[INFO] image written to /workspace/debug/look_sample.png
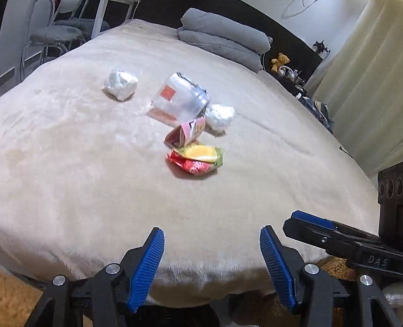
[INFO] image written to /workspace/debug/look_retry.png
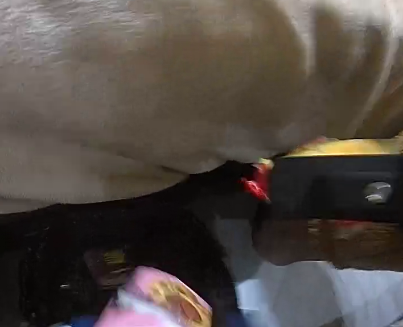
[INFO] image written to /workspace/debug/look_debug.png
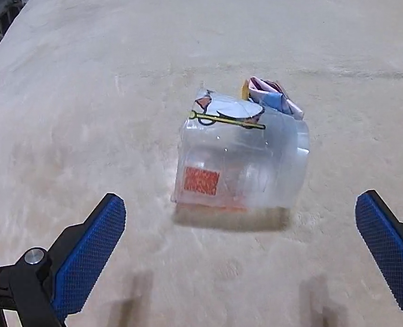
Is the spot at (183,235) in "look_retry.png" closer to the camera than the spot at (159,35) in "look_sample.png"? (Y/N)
Y

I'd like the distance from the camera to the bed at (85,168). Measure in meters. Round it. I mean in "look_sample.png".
About 0.18 m

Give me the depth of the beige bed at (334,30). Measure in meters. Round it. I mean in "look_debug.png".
About 0.34 m

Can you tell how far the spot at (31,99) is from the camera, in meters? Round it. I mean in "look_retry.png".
About 0.12 m

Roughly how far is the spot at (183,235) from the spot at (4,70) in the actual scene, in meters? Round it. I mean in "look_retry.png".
About 0.37 m

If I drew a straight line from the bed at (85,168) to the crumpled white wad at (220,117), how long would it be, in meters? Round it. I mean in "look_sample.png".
About 0.23 m

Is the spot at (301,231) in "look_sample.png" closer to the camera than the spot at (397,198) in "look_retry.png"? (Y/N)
N

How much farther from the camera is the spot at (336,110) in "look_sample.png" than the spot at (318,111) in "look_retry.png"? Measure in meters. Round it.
1.39 m

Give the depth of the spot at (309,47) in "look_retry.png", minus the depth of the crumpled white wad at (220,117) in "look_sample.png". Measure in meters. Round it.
-0.18 m

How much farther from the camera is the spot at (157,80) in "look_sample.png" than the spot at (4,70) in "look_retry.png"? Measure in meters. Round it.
0.30 m

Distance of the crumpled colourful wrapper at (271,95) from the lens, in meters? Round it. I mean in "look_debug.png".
About 0.19 m

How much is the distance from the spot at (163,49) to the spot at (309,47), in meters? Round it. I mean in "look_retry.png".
About 0.07 m

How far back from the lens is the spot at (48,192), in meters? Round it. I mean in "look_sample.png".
About 0.14 m

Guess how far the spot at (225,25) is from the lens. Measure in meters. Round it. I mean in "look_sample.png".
About 1.15 m

